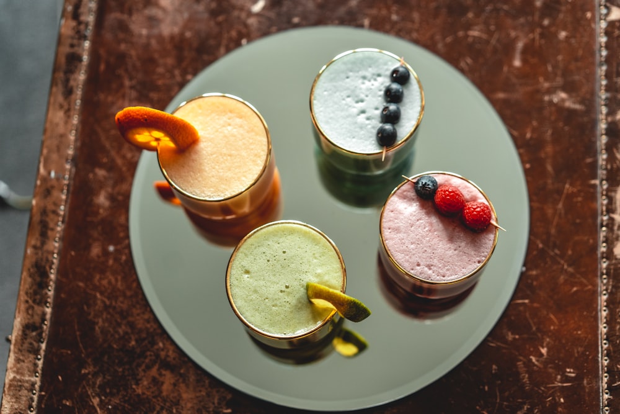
Depth of the orange peel garnish seen at (154, 128) from the viewer?
Answer:
59.4 centimeters
What distance is the wooden cocktail pick seen at (491, 221) from the camera at?
Answer:
59.8 centimeters
Depth of the glass rim seen at (275, 335) from the viewer?
Answer:
58.7 centimeters
What's the distance from my viewpoint to the gold rimmed glass seen at (284, 283)?
Answer:
59.9 centimeters
Estimate, in the real 3D scene, the distance from the wooden cocktail pick seen at (491, 221) to the gold rimmed glass seen at (284, 283).
Answer:
14.5 centimeters
Distance, the orange peel garnish seen at (154, 128) to the glass rim seen at (275, 335)?
Answer:
15.8 centimeters
